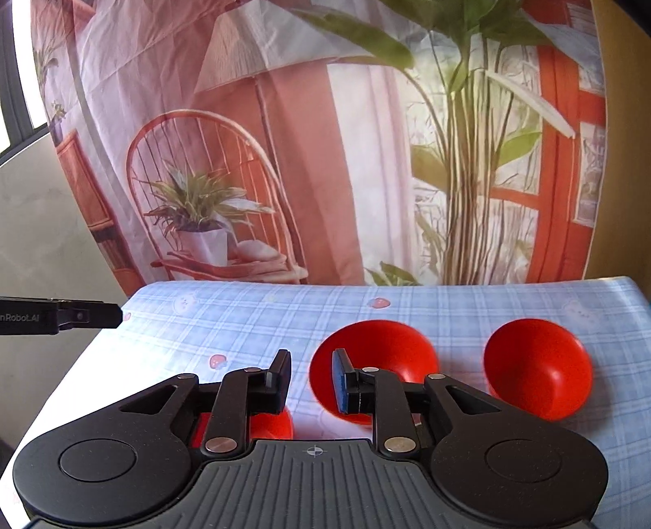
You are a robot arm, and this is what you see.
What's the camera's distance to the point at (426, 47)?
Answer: ~10.9 inches
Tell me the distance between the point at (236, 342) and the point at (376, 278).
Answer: ~10.8 inches
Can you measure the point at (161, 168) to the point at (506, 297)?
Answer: ~26.0 inches
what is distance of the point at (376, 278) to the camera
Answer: ~21.4 inches
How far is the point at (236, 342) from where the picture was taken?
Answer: ~15.9 inches
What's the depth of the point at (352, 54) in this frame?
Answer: ~12.3 inches
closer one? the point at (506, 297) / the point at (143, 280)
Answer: the point at (506, 297)
